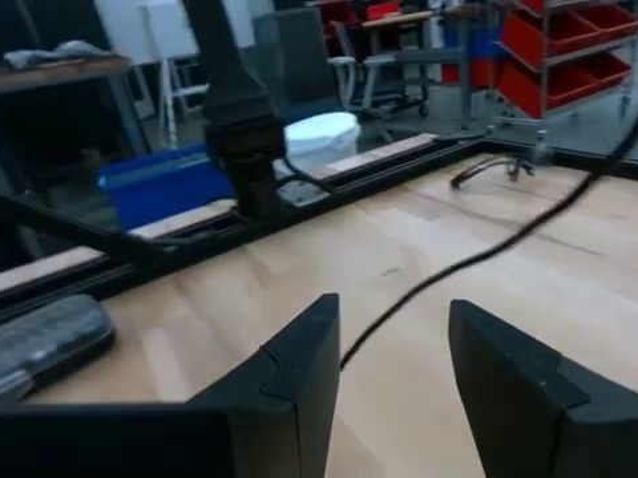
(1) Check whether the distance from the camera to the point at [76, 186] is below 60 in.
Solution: no
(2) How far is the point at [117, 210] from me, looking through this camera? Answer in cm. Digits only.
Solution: 175.4
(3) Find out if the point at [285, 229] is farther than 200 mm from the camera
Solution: yes
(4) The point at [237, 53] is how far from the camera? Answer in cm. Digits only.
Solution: 45.3
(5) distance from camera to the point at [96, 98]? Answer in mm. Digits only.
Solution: 2839
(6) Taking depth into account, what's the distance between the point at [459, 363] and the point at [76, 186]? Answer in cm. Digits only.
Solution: 305.6
